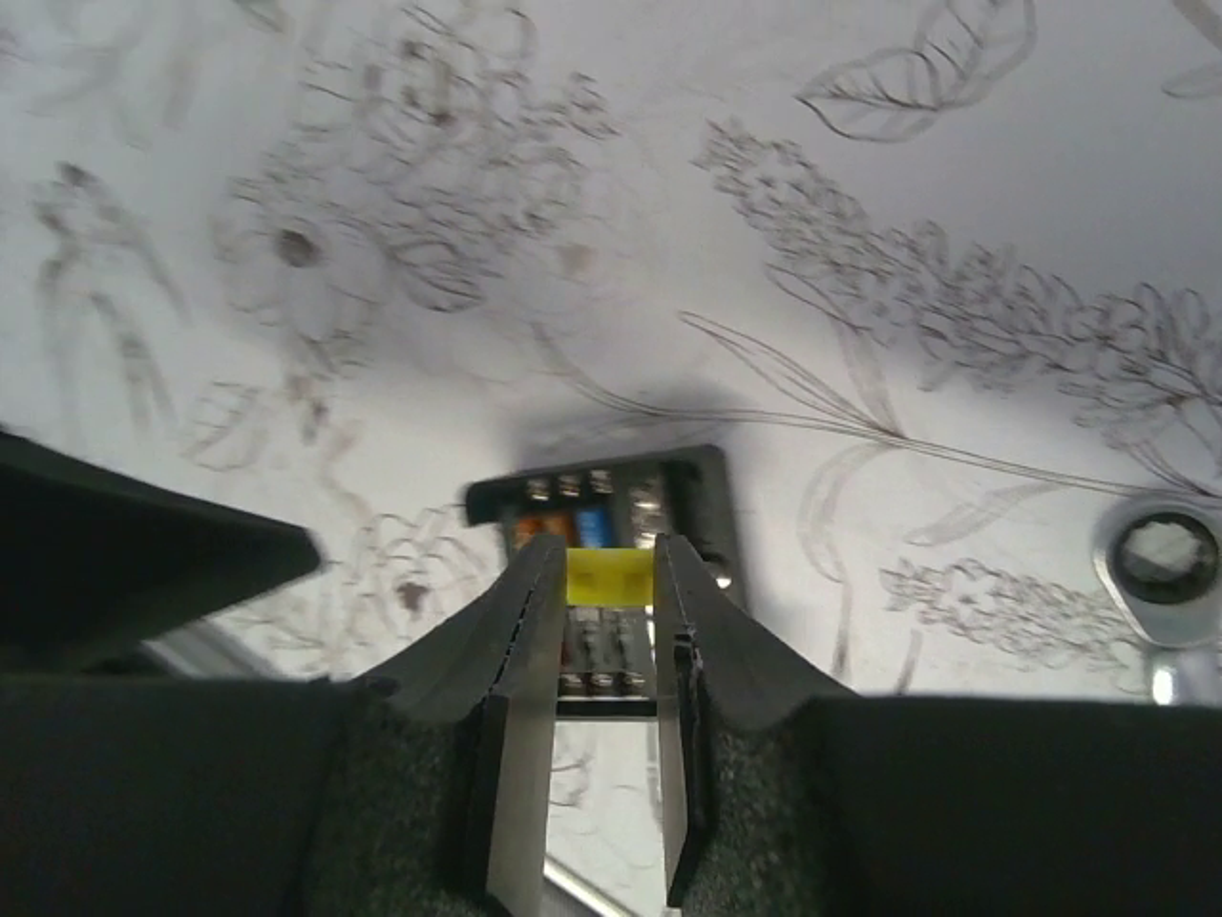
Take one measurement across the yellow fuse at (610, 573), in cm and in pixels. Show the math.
Physical span ≈ 1.1 cm
Edges: (610, 549), (610, 606)
Span in the image = 606 − 549 = 57 px
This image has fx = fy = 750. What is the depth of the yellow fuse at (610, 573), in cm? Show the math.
Depth = focal length × physical span / span in the image = 750 × 1.1 / 57 = 14.5 cm
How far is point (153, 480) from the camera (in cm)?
36.7
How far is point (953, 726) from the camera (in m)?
0.033
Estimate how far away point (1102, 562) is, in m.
0.210
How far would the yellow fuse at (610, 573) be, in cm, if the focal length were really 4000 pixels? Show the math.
Depth = focal length × physical span / span in the image = 4000 × 1.1 / 57 = 77.2 cm
